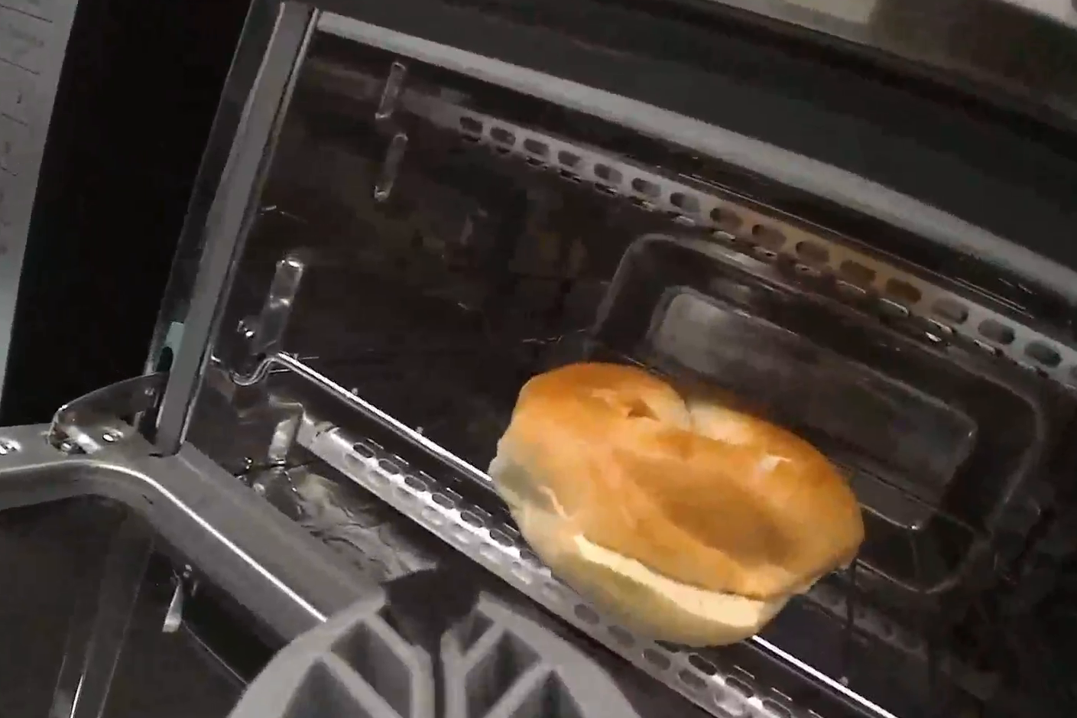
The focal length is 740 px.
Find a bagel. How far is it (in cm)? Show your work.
Position in the image: (689, 515)
Edge pixels: (500, 442), (820, 577)
Span in the image = √((820 - 500)² + (577 - 442)²) = 347 px
Physical span ≈ 7.9 cm
Distance from the camera = focal length × physical span / span in the image = 740 × 7.9 / 347 = 16.8 cm
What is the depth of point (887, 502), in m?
0.413
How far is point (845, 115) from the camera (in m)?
0.147
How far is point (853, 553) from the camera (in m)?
0.172
